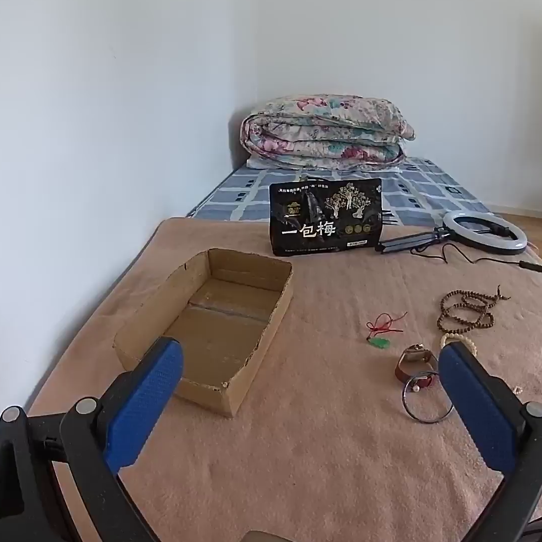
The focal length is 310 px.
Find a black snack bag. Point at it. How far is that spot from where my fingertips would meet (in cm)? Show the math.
Where the fingertips would meet: pixel (306, 333), depth ≈ 13.1 cm
Black snack bag: pixel (316, 214), depth ≈ 61.7 cm
Forward = object depth - fingertip depth = 61.7 - 13.1 = 48.6 cm
Right of the fingertips ≈ 1.7 cm
Down from the fingertips ≈ -11.3 cm
Distance = sqrt(forward^2 + right^2 + down^2) = sqrt(48.6^2 + 1.7^2 + (-11.3)^2) = 49.9 cm
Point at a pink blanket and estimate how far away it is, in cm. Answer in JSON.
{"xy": [321, 461], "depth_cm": 26.7}
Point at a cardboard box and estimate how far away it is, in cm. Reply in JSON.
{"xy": [224, 305], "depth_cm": 47.7}
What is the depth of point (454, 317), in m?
0.456
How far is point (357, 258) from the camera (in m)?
0.628
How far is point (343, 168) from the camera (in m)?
1.295
